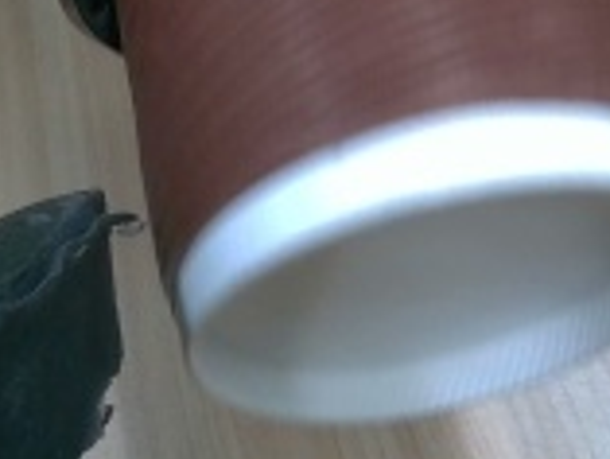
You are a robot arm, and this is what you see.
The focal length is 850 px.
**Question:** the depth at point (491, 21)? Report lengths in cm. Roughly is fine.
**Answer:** It's roughly 9 cm from the lens.

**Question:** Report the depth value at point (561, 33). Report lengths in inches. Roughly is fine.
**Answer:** Roughly 3 in.

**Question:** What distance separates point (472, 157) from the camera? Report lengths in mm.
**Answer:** Point (472, 157) sits about 82 mm away.

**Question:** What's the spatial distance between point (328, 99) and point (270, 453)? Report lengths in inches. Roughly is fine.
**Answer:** approx 5 in

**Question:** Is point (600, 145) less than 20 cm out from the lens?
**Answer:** Yes

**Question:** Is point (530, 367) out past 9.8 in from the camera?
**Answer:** No

